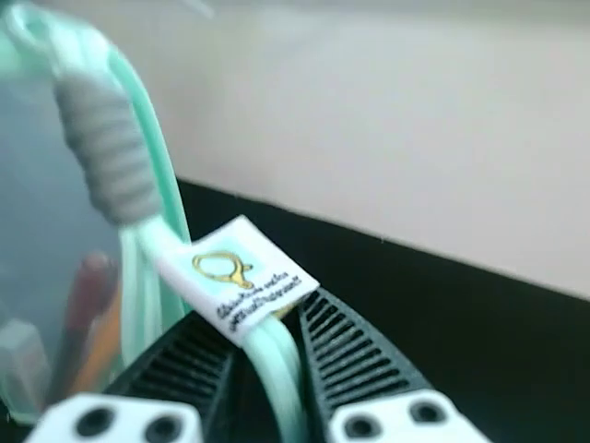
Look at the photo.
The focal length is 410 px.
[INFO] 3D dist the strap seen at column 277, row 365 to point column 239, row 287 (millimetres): 21
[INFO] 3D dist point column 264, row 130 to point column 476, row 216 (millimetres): 212
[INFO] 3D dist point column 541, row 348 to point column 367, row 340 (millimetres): 275
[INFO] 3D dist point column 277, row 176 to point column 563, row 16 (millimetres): 267
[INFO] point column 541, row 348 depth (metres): 0.311
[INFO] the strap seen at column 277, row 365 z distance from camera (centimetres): 9.9
